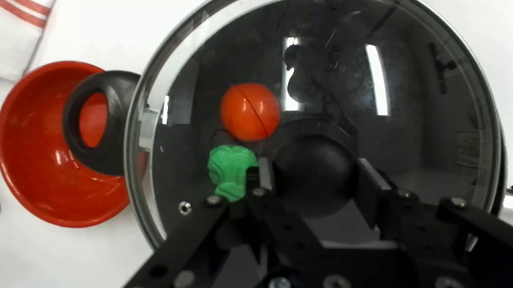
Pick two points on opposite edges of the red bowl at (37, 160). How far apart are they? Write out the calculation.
Actual size ≈ 15.8 cm
Edges: (41, 67), (72, 227)
Apparent size = √((72 - 41)² + (227 - 67)²) = 163 px
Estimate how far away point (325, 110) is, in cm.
20.7
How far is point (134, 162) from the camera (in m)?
0.218
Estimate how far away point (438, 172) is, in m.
0.205
